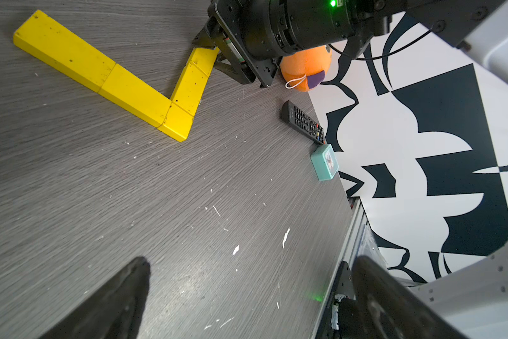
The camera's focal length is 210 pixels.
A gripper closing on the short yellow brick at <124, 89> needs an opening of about 3 cm.
